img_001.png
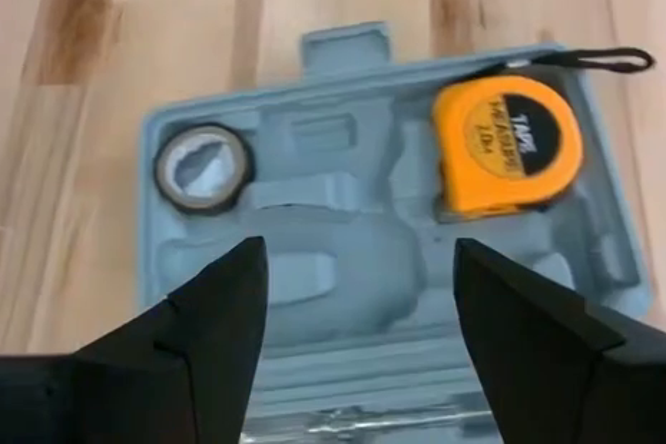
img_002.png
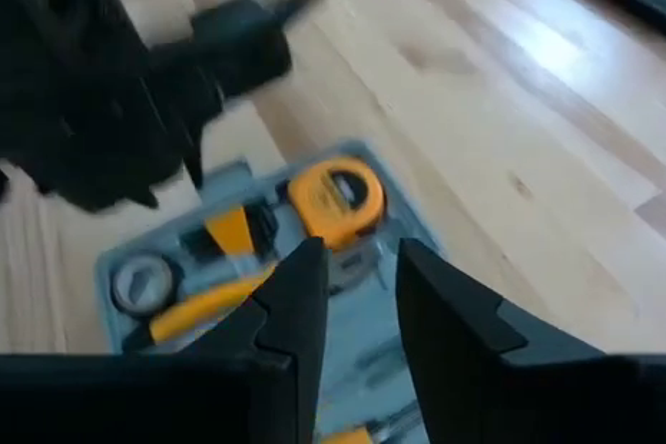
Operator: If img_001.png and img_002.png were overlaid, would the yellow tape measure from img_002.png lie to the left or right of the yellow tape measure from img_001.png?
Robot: left
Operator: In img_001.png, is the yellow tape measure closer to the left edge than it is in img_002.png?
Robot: no
